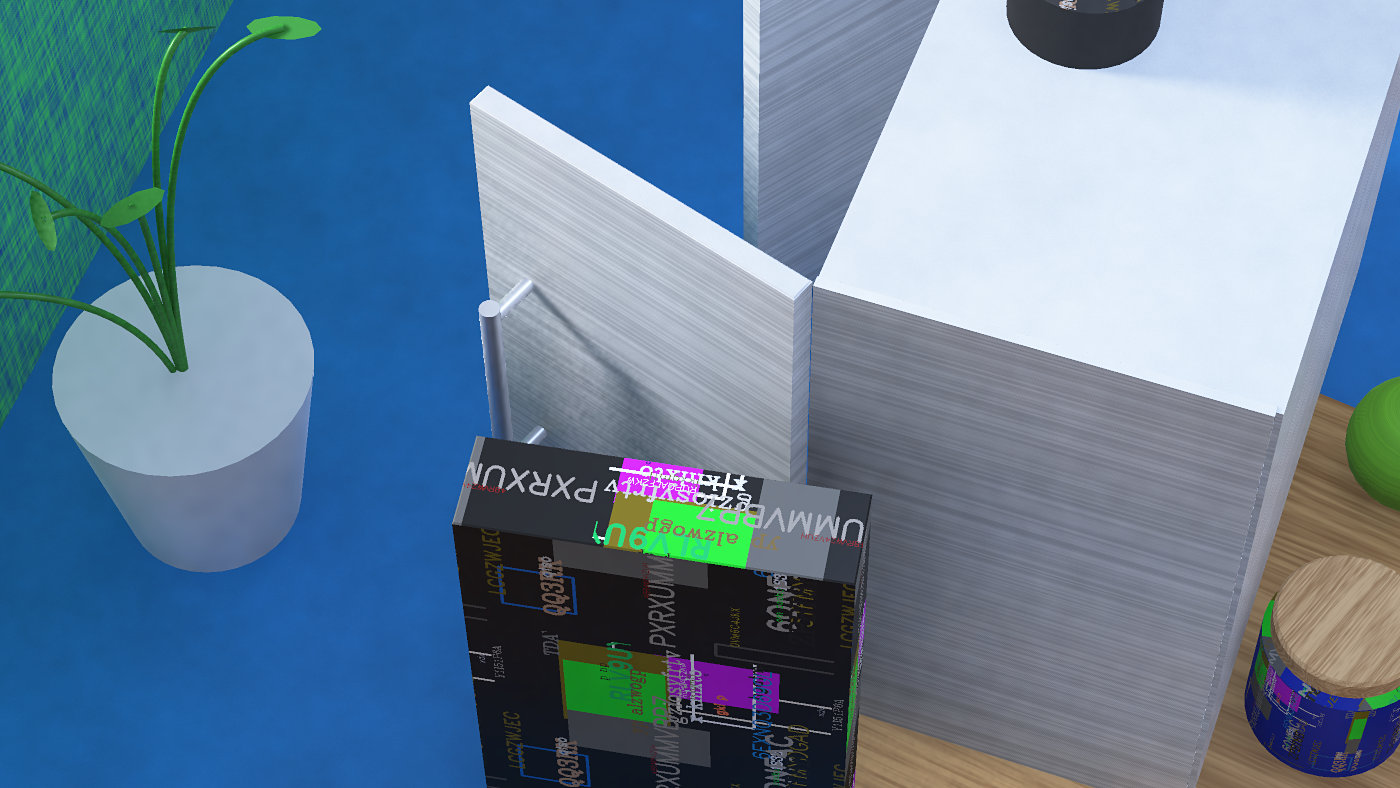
Q1. dist the box seen at (659,622) to the jar seen at (1329,668)? (Unit: metres)
A1. approx. 0.37 m

Q2. What's the camera depth reading for the point at (589,655)? (Unit: metres)
A2. approx. 1.56 m

Q3. How far from the camera would you say the jar seen at (1329,668) is? (Unit: metres)
A3. approx. 1.66 m

Q4. Give me the direct distance from the point at (864,692) to the point at (1176,279). (Unit: metres)
A4. approx. 0.37 m

Q5. Give me the depth of the box seen at (659,622). (Unit: metres)
A5. approx. 1.53 m

